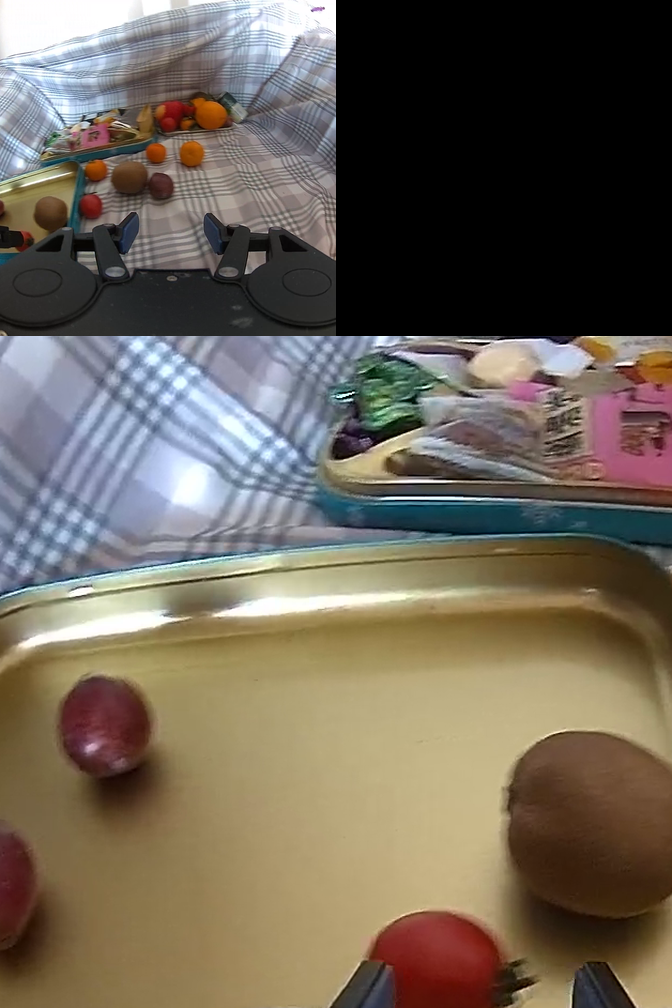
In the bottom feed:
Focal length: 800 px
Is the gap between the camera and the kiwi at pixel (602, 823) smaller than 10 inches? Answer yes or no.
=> yes
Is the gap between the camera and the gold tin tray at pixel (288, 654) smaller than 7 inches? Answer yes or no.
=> no
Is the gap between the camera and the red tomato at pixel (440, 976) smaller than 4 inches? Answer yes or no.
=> no
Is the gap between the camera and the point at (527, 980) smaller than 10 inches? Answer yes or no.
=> yes
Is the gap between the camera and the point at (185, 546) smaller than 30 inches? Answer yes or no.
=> yes
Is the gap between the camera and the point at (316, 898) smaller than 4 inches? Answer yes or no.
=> no
